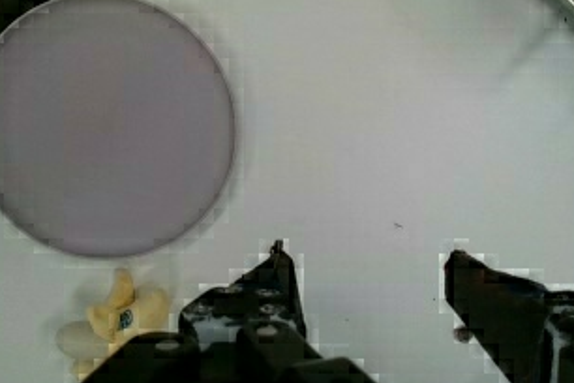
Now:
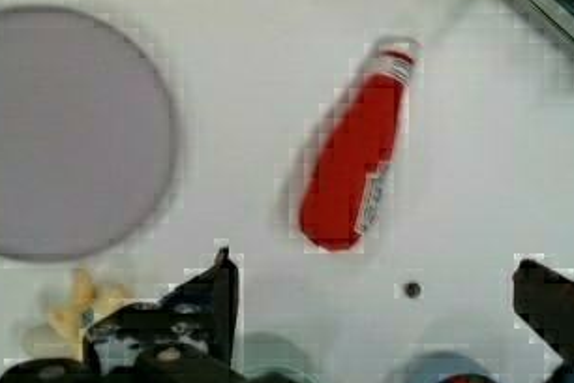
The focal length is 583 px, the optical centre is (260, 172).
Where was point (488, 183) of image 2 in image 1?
[382, 146]
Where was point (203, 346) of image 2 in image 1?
on the gripper
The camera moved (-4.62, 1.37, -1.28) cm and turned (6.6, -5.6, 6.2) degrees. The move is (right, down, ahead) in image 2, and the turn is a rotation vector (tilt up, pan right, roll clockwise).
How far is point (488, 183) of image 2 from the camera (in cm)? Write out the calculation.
Same point in image 1: (382, 146)
Lens distortion: small
Corrected for the turn = (382, 146) rotated by (-6.6, 5.6, -6.2) degrees = (443, 197)
Parallax in x = 443 - 488 = -45 px
Pixels from centre = 443 - 260 = 183 px
Depth = (focal length * move right - pixels from centre * move ahead) / parallax = (583 * (-4.62) - 183 * (-1.28)) / (-45) = (-2693.46 - (-234.24)) / (-45) = -2459.22 / (-45) = 54.6 cm
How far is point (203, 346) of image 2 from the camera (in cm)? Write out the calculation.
Same point in image 1: it moves with the camera, so can't triangulate
Depth by eye ≈ 10.9 cm
